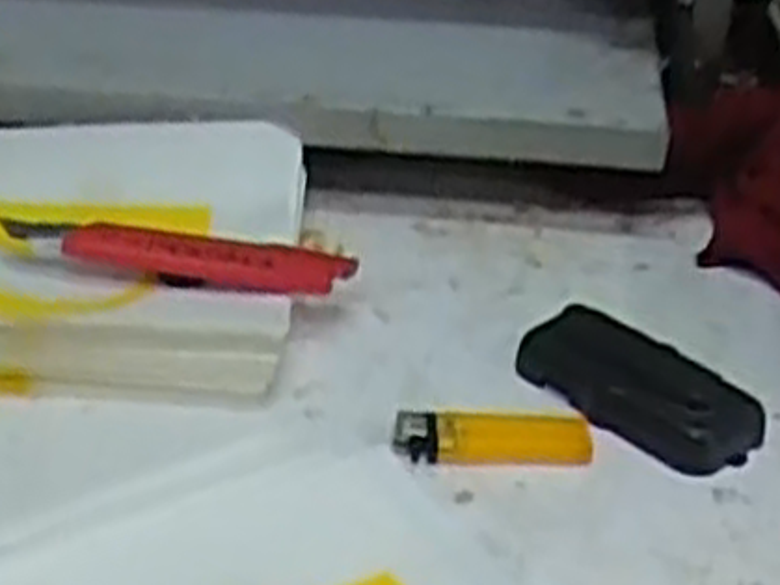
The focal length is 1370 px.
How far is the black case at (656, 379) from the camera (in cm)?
59.3
